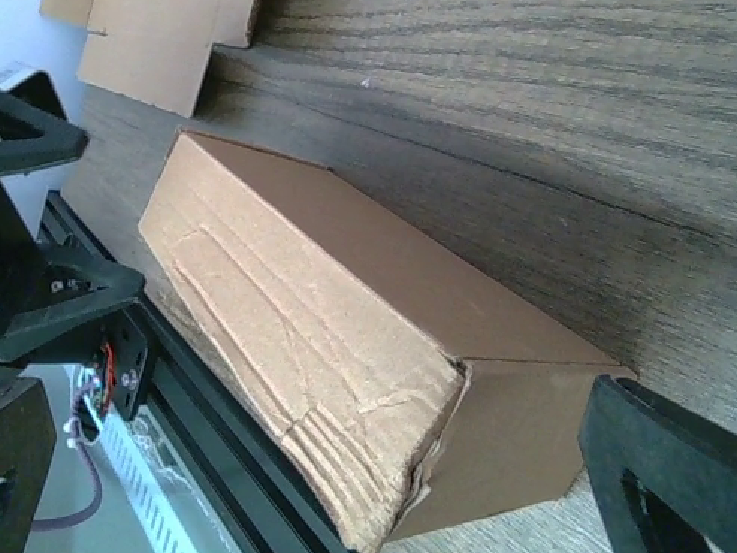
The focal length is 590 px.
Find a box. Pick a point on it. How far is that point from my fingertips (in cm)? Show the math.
Where the fingertips would meet: at (317, 412), depth ≈ 9.5 cm
Box: at (422, 395), depth ≈ 13.6 cm
Ahead = object depth - fingertip depth = 13.6 - 9.5 = 4.1 cm
Right of the fingertips ≈ 2.5 cm
Down from the fingertips ≈ 1.1 cm
Distance = √(ahead² + right² + down²) = √(4.1² + 2.5² + 1.1²) = 4.9 cm
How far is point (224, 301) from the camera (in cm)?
20.3
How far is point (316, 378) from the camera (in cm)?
16.2
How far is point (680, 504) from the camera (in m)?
0.08
